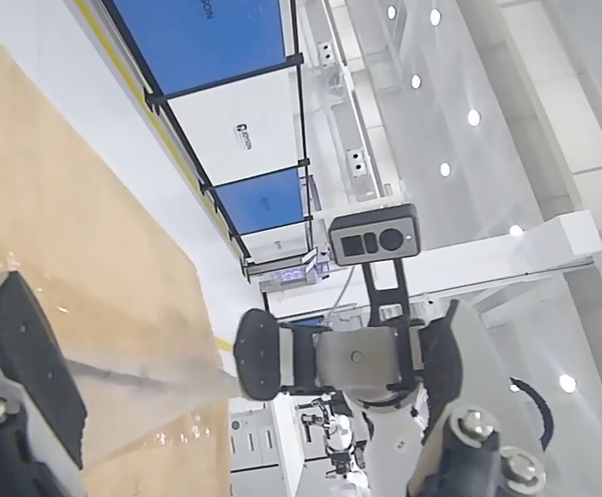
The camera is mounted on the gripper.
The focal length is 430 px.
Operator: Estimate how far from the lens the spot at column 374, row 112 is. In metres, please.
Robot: About 7.293 metres from the camera.
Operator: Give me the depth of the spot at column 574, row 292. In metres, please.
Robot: Roughly 5.368 metres from the viewpoint.
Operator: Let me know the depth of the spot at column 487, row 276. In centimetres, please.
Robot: The camera is 532.6 centimetres from the spot at column 487, row 276.
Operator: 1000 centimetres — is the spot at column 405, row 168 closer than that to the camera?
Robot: Yes
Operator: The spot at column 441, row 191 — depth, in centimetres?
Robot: 685.6 centimetres from the camera.
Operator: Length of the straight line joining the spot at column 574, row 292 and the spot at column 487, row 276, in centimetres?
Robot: Estimated: 105.0 centimetres.
